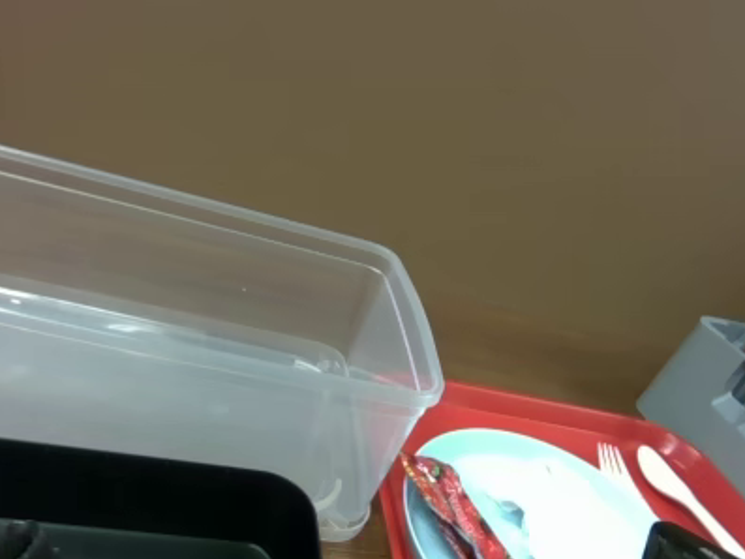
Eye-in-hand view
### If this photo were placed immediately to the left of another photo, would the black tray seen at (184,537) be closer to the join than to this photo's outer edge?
no

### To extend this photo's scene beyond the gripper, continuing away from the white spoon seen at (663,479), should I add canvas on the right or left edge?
left

